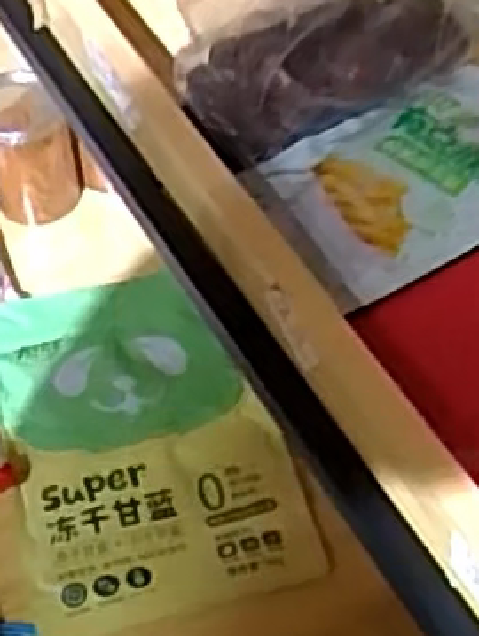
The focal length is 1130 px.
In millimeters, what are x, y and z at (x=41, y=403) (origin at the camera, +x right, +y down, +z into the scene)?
(-169, 73, 960)

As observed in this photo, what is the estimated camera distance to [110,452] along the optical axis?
3.020 feet

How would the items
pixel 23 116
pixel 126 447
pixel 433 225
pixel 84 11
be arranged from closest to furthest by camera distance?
pixel 433 225
pixel 84 11
pixel 126 447
pixel 23 116

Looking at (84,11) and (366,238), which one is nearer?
(366,238)

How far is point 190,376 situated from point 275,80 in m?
0.446

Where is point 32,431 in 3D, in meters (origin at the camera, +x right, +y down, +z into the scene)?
(-0.176, 0.097, 0.953)

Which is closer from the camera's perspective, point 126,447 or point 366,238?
point 366,238

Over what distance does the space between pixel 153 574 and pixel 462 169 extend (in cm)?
44.4

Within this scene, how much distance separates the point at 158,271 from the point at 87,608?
0.325 metres

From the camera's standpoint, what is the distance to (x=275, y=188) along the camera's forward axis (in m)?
0.578

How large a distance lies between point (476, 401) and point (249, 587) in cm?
41.9

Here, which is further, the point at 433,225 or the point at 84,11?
the point at 84,11

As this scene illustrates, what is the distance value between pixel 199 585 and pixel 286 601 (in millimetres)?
69

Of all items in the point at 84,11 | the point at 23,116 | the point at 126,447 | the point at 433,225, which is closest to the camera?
the point at 433,225

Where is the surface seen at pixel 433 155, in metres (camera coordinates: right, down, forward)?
(0.096, -0.080, 0.568)

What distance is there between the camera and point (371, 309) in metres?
0.524

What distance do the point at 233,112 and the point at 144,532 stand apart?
0.419 m

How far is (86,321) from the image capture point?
40.01 inches

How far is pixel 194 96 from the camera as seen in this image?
0.578 m

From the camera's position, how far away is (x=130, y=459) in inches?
36.08

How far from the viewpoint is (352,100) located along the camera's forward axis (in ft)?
1.900

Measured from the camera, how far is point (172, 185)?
1.932 feet

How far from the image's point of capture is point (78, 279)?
1.059m
